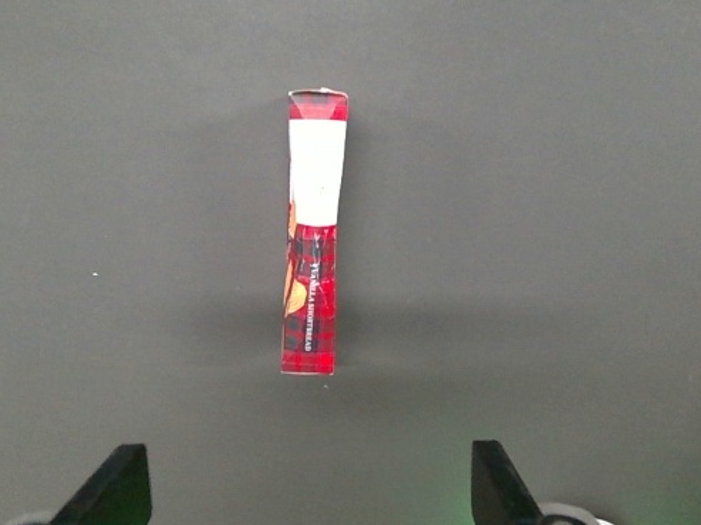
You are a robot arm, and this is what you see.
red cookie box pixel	(316, 236)
